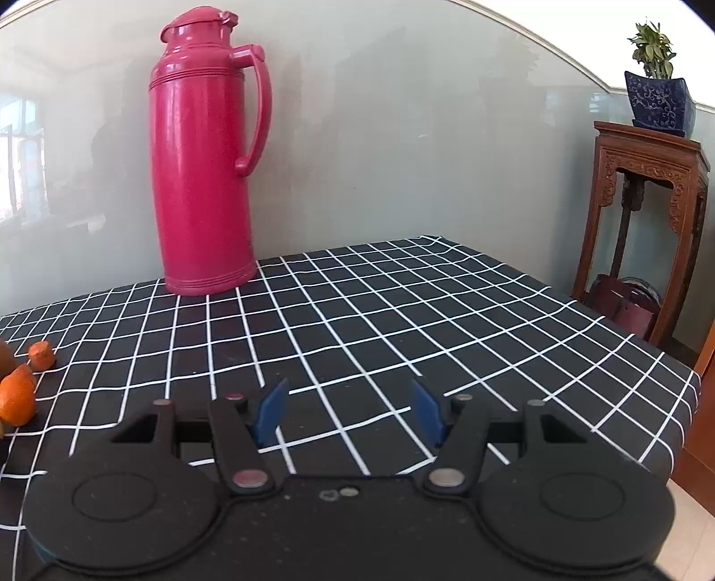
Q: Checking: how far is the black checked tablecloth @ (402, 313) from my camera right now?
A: 36.0 centimetres
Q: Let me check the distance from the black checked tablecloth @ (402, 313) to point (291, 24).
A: 50.5 centimetres
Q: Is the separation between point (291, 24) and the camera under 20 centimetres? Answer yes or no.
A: no
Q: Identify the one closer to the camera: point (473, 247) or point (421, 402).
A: point (421, 402)
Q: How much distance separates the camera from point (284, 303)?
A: 38.4 centimetres
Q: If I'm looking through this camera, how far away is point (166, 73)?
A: 28.9 centimetres
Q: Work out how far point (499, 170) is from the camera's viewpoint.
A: 69.0 centimetres
